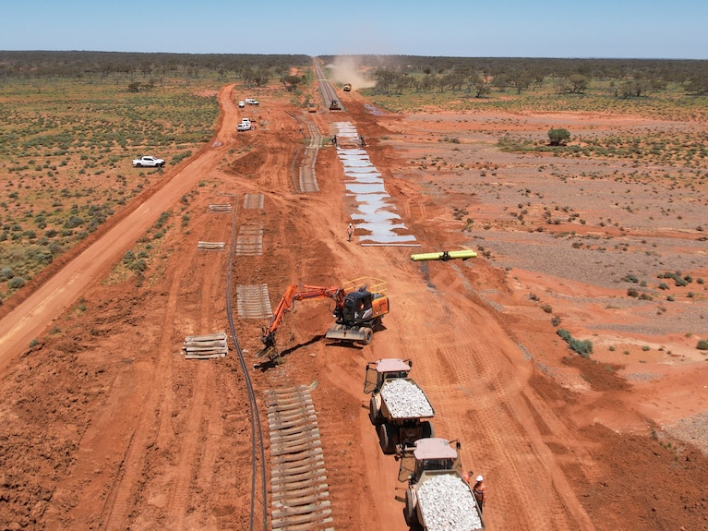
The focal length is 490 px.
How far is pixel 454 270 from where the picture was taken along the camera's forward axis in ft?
108

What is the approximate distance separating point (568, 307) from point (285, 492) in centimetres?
1955

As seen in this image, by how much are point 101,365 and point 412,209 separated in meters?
29.7

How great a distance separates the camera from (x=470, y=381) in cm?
2183

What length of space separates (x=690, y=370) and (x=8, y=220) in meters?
46.4

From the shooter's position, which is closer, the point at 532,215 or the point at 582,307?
the point at 582,307

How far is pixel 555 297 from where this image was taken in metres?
29.4

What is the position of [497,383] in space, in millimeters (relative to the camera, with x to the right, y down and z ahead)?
(6317, 5212, 21803)

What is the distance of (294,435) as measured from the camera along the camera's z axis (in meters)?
18.5

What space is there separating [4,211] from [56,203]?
12.6 ft

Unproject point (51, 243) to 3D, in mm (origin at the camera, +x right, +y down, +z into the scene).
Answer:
(-21098, -1547, 34641)

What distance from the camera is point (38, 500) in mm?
15496

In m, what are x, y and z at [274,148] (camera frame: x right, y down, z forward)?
(-10.59, -15.65, 66.13)

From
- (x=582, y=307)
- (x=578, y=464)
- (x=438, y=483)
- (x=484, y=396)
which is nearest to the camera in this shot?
(x=438, y=483)

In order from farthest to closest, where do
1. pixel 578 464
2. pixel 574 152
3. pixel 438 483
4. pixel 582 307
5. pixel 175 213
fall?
pixel 574 152 → pixel 175 213 → pixel 582 307 → pixel 578 464 → pixel 438 483

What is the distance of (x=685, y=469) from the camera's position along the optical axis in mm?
17112

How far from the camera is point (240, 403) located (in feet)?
66.5

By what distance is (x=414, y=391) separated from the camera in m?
17.9

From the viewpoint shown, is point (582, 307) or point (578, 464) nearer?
point (578, 464)

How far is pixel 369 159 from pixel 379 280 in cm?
3557

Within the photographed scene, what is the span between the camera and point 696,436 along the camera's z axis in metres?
18.6

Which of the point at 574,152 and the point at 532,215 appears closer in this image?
the point at 532,215

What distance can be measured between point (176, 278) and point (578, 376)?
23.1m
